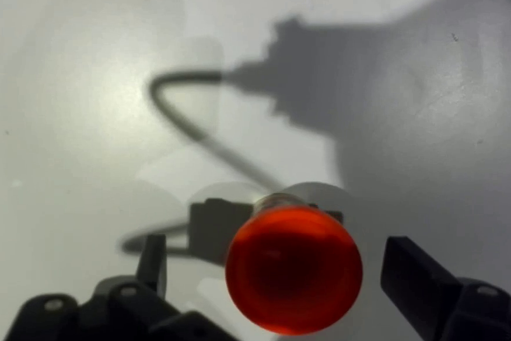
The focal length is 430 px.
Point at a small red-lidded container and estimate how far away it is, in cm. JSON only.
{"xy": [294, 273], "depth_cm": 16.5}
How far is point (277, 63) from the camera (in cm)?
19.7
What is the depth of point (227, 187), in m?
0.21
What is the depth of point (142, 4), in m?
0.20
